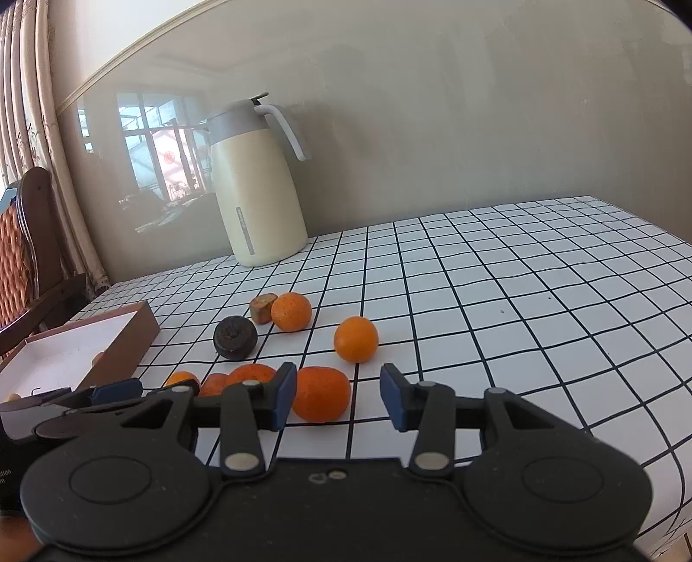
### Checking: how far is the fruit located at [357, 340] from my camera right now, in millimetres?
Around 236mm.

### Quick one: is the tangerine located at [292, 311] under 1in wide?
No.

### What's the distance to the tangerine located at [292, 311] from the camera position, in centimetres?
About 29.9cm from the camera.

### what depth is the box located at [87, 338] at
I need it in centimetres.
Approximately 37.7cm.

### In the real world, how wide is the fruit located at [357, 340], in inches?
About 1.3in.

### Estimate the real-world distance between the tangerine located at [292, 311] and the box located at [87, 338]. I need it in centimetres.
About 35.1cm, straight-line.

